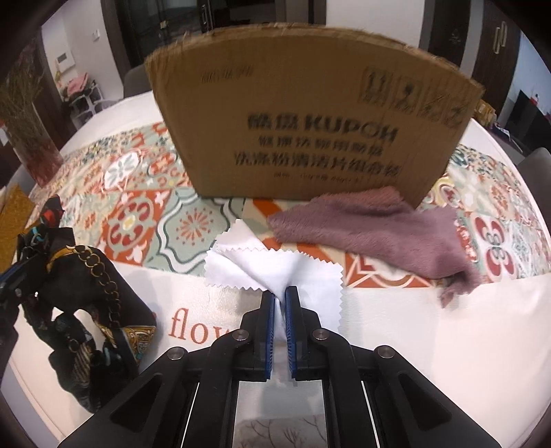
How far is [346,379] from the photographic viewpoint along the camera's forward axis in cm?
4.9

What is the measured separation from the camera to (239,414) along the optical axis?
112mm

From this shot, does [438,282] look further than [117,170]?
No

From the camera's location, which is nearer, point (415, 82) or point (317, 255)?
point (415, 82)

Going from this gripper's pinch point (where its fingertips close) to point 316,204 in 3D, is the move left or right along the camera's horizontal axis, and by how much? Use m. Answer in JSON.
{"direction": "right", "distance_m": 0.032}

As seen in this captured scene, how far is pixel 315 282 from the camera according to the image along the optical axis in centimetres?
13.5

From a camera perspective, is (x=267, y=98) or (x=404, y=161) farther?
(x=404, y=161)

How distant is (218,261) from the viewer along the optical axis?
0.406ft

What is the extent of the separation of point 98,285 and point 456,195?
38.4 centimetres

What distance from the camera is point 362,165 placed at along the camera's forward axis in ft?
0.496

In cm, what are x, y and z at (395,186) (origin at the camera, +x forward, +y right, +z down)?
(16.5, 10.4, -4.5)

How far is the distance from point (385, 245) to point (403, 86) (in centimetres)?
12.5

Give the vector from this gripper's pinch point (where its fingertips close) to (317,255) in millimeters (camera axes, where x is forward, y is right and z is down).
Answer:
(45, 31, -21)

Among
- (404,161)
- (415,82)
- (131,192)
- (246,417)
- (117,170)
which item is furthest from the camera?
(117,170)

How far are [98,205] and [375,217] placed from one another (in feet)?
1.172

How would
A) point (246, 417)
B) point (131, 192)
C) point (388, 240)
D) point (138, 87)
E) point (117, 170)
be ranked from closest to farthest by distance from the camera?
point (246, 417)
point (388, 240)
point (131, 192)
point (117, 170)
point (138, 87)

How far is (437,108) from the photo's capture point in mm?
91

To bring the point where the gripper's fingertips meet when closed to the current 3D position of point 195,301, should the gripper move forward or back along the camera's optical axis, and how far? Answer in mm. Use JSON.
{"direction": "forward", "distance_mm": 29}

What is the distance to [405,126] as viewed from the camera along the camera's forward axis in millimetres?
112

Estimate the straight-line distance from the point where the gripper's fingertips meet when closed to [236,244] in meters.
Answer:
0.046

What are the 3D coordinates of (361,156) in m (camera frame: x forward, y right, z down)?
(0.143, 0.062, -0.060)

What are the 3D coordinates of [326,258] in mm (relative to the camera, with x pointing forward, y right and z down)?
(172, 40, 18)

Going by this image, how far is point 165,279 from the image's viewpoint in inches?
6.62

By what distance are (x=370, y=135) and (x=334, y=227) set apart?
8.2 centimetres

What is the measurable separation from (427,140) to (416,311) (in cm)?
13.7

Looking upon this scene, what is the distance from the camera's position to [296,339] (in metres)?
0.071

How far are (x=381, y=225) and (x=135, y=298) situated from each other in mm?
213
